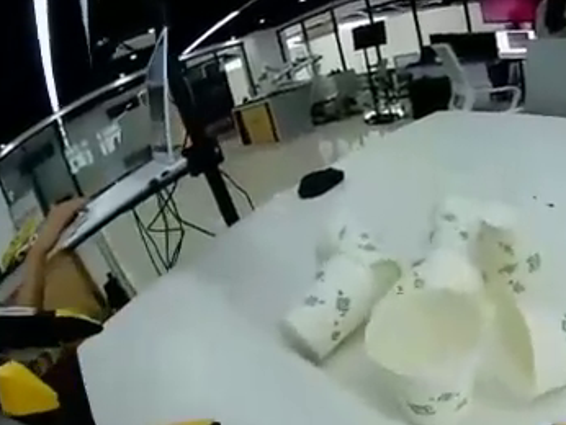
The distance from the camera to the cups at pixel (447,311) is 19.0 cm.
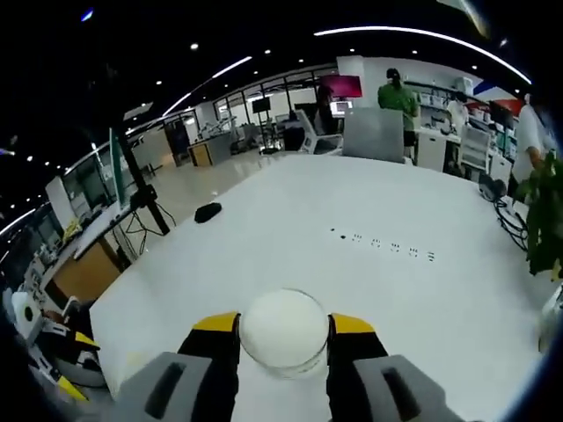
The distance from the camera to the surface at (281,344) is 8.3 cm.
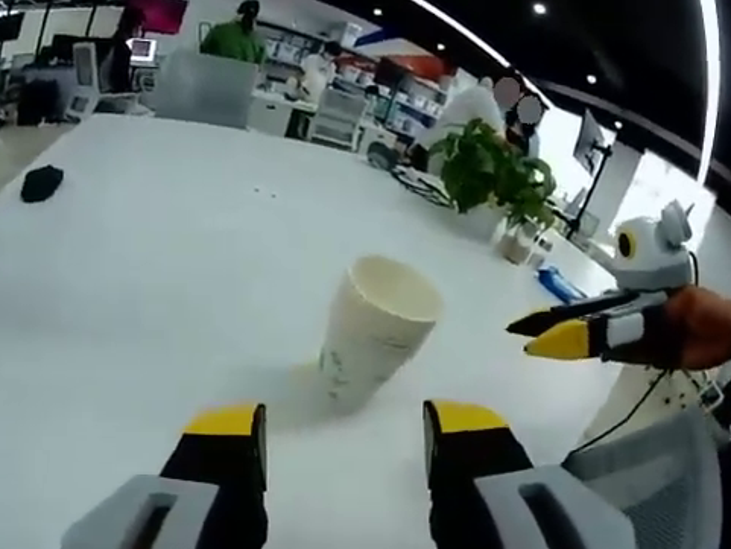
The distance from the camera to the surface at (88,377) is 17.1 cm.
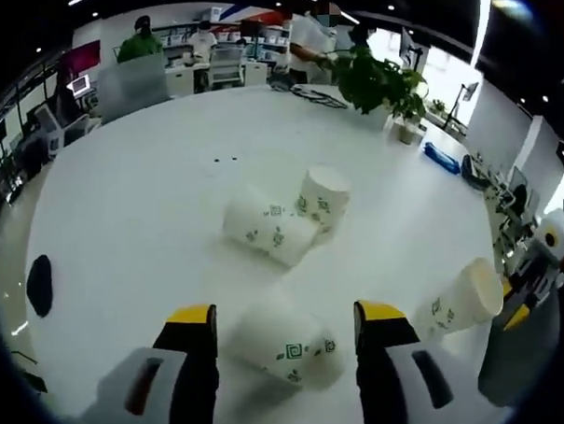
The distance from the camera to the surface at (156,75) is 77.5 cm.
